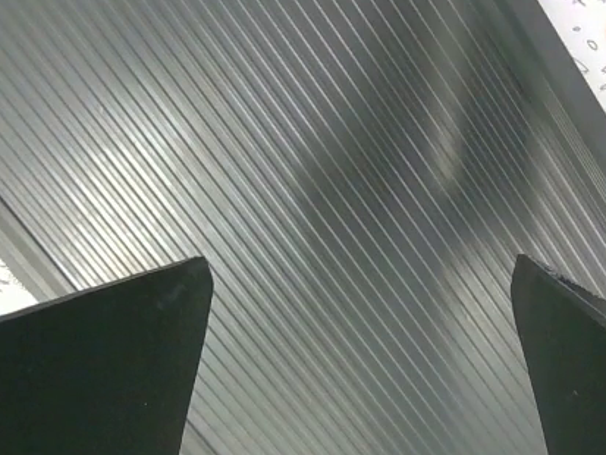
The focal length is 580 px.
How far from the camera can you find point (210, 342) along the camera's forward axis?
0.22 m

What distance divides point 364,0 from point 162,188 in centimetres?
9.3

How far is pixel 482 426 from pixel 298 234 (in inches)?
3.93

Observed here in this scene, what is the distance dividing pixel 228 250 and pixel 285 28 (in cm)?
7.8

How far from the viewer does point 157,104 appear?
0.20 metres

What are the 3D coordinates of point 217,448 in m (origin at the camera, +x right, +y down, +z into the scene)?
(-0.032, 0.085, 0.229)

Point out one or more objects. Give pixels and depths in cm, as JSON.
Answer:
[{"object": "lid", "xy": [311, 144], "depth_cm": 19.3}]

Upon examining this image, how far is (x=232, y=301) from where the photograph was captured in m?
0.21

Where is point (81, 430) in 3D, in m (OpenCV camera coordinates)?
(-0.031, 0.029, 0.087)

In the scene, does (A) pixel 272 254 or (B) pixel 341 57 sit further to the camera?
(A) pixel 272 254

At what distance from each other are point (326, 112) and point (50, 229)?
10.7 cm

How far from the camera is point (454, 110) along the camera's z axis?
18.3cm

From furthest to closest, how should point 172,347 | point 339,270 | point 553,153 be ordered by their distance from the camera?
point 339,270 > point 553,153 > point 172,347

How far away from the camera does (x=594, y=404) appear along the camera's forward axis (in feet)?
0.31

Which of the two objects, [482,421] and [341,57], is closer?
[341,57]

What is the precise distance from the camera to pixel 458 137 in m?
0.18

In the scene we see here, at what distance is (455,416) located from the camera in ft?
0.69

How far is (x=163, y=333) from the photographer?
119 mm
